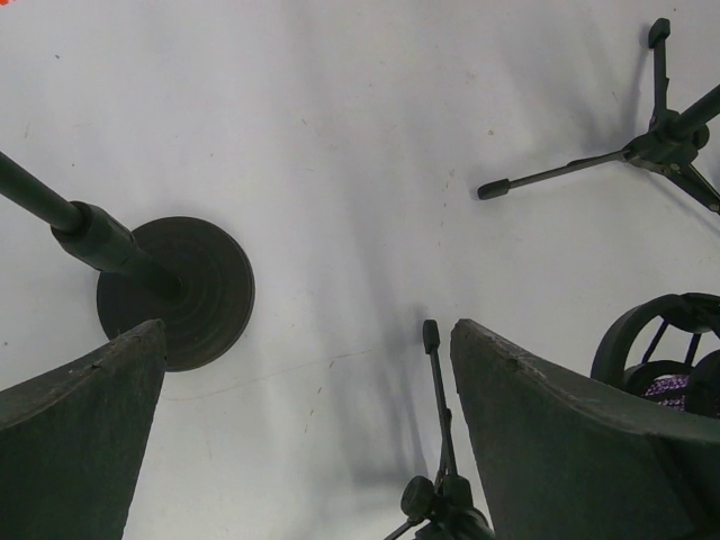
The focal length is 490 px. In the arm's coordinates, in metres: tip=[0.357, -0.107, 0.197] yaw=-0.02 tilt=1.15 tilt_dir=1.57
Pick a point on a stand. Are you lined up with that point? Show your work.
Stand: at (662, 151)
Going straight down, the gripper lands at: (319, 375)
Error right in the image ~ 0.235 m
Error up in the image ~ 0.145 m
Image right, in the arm's axes = (cos(yaw), sin(yaw)) = (cos(-0.02), sin(-0.02)) = (1.000, -0.020)
Image up, in the arm's axes = (-sin(yaw), cos(yaw)) = (0.020, 1.000)
Move = error right * image right + error up * image up = 0.235 * (1.000, -0.020) + 0.145 * (0.020, 1.000) = (0.238, 0.140) m
Goal = tip + move = (0.357, -0.107) + (0.238, 0.140) = (0.595, 0.033) m
Distance to move = sqrt(0.238**2 + 0.140**2) = 0.276 m
Lined up (within 0.02 m)? 0.276 >= 0.02, so no
